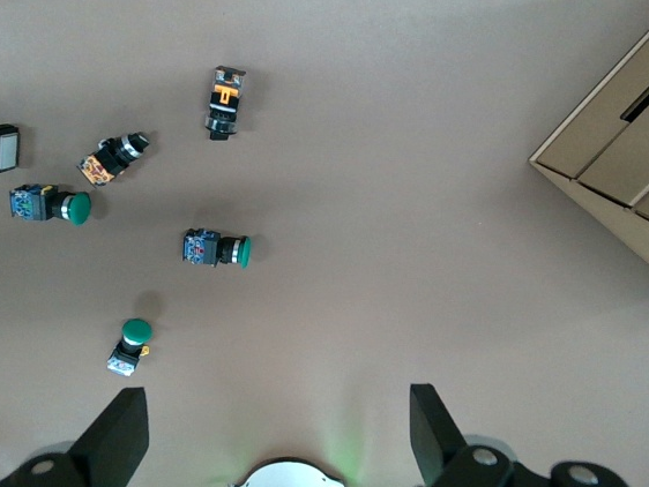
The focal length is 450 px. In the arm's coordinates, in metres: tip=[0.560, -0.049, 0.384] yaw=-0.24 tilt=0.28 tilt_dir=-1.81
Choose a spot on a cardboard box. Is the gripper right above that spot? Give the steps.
Cardboard box: at (617, 159)
Going straight down, the gripper lands at: (295, 154)
Gap right in the picture ≈ 0.303 m
Gap up in the picture ≈ 0.019 m
Picture right, in the arm's axes = (cos(yaw), sin(yaw)) = (cos(-0.24), sin(-0.24)) = (0.971, -0.238)
Picture up, in the arm's axes = (-sin(yaw), cos(yaw)) = (0.238, 0.971)
Move = gap right × picture right + gap up × picture up = 0.303 × (0.971, -0.238) + 0.019 × (0.238, 0.971) = (0.299, -0.054) m
New position = tip + move = (0.560, -0.049) + (0.299, -0.054) = (0.859, -0.103) m
Distance to move = √(0.299² + (-0.054)²) = 0.304 m
Lined up (within 0.02 m)? 0.304 ≥ 0.02, so no
